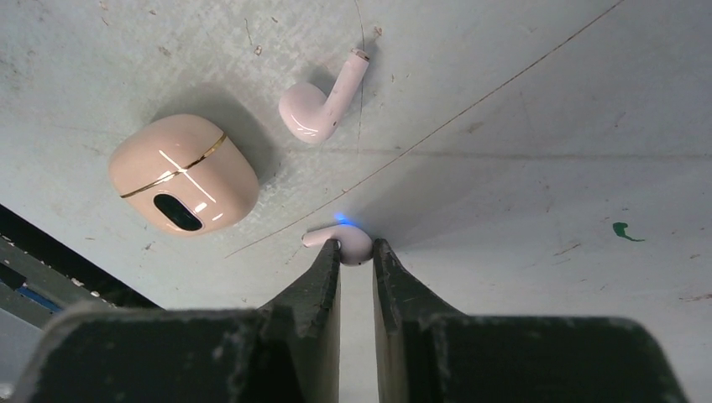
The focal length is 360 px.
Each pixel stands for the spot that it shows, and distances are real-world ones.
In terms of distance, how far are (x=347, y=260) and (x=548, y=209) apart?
7.7 centimetres

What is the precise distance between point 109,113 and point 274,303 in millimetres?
110

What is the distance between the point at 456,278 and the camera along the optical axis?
154mm

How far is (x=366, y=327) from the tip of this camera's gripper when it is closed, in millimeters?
68

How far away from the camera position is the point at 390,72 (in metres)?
0.10

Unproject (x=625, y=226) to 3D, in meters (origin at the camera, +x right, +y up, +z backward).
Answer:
(0.089, -0.008, -0.119)

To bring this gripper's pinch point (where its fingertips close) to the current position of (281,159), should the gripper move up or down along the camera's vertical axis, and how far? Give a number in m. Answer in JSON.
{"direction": "up", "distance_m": 0.034}

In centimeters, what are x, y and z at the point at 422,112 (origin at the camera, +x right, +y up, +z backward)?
(1.9, 2.7, -11.0)

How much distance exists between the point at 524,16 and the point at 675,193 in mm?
73

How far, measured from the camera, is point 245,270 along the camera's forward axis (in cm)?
18.7

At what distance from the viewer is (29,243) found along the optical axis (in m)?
0.23

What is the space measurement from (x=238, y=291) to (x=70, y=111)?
115 mm

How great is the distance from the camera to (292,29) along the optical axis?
0.335ft

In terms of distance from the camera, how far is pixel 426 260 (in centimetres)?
15.1

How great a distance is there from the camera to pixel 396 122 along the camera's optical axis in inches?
4.47

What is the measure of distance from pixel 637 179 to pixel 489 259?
56 mm

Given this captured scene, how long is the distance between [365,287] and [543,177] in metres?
0.09

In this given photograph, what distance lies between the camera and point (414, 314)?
7.4 cm

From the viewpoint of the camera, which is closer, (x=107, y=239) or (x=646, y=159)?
(x=646, y=159)

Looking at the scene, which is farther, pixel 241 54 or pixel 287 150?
pixel 287 150

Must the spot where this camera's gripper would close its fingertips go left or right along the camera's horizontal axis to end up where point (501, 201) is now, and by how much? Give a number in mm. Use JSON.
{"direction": "right", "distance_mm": 50}

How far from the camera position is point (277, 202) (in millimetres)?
149

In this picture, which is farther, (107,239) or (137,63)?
(107,239)

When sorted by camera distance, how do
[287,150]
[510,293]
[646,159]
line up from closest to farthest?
[646,159], [287,150], [510,293]

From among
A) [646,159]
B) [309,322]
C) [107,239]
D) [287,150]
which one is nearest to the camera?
[309,322]

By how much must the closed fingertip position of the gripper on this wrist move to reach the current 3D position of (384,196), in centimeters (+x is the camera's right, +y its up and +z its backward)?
(1.0, 2.0, 1.6)

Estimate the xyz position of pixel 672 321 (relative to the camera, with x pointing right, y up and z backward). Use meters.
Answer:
(0.125, -0.048, -0.142)
